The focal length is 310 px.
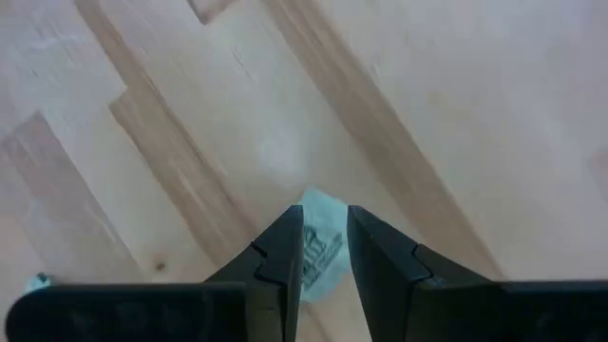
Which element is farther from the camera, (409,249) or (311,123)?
(311,123)

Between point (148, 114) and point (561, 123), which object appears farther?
point (148, 114)

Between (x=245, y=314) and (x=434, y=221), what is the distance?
9.6 cm

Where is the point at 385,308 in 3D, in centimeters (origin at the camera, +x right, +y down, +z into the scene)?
(1.9, 3.2, 7.1)

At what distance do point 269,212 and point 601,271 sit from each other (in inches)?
4.80

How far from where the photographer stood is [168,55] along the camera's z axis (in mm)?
131

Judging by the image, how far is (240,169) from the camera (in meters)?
0.13

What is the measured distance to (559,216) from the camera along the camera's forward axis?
0.360 ft

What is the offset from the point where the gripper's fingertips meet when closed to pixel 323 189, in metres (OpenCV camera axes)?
(-0.002, -0.011, 0.014)

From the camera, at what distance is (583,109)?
0.11 meters

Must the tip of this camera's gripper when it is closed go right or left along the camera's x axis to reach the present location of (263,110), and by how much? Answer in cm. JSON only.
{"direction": "left", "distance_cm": 2.6}

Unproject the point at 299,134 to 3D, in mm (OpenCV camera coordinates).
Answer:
(-1, -14, 124)

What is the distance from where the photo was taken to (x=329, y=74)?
0.12 m

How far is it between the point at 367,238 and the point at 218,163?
74 mm

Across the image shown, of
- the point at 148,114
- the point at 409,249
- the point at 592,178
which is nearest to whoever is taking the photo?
the point at 409,249

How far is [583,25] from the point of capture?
10.5 cm

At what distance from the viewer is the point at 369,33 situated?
0.12 m

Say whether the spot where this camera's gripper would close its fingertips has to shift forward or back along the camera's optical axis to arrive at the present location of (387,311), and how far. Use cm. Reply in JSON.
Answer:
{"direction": "back", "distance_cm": 3.9}

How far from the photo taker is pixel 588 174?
0.11 meters

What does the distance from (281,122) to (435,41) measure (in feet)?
0.21

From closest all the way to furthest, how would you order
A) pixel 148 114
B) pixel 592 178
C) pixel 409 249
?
pixel 409 249, pixel 592 178, pixel 148 114

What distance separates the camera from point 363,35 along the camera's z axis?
4.63 inches

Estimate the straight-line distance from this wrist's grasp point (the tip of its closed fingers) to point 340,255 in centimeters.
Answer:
1.9

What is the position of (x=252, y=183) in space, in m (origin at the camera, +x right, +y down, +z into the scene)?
(-0.020, 0.006, 0.128)

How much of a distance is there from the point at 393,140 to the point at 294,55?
5.1 centimetres

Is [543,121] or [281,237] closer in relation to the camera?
[281,237]

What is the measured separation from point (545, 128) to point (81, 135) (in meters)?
0.19
